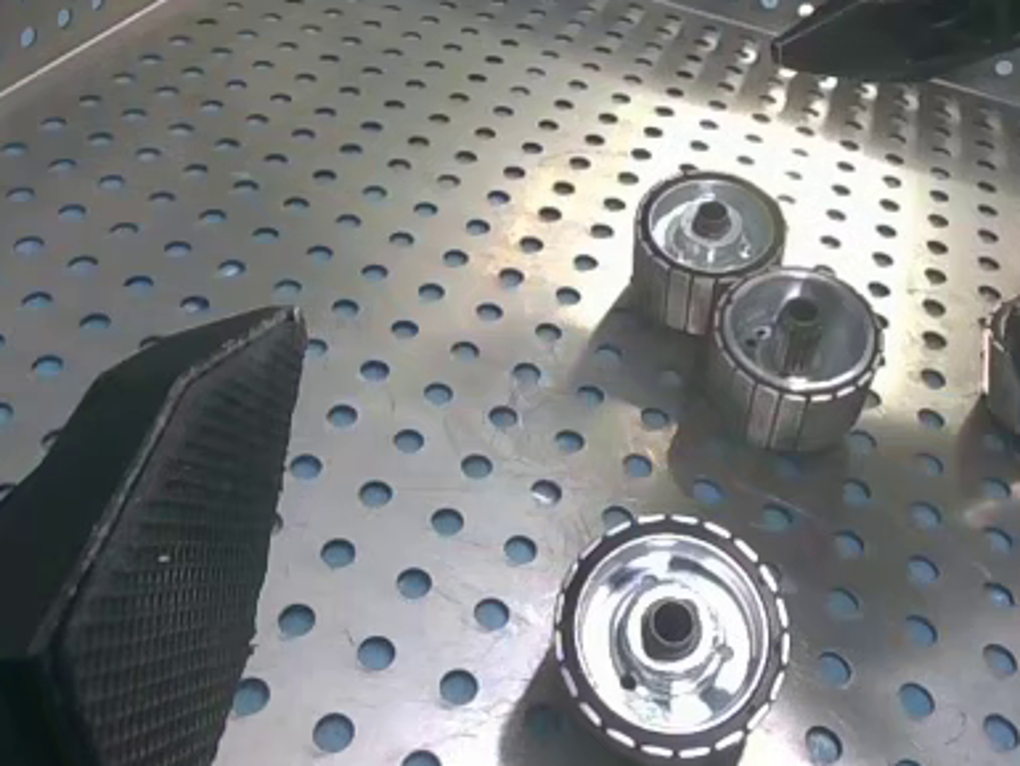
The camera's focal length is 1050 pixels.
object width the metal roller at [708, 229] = 3.8 cm
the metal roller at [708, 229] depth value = 24.3 cm
